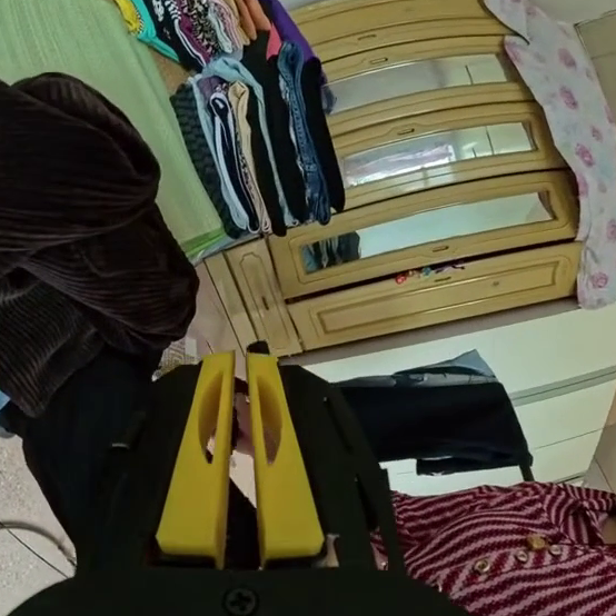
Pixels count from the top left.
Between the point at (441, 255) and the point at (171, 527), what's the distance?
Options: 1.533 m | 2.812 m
1.533 m
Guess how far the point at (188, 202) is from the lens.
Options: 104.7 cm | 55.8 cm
55.8 cm
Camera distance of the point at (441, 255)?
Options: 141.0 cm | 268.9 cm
141.0 cm
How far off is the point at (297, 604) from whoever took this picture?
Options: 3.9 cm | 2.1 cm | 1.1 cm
3.9 cm
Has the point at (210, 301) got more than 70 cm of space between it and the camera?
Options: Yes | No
Yes
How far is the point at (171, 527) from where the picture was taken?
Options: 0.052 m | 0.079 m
0.052 m
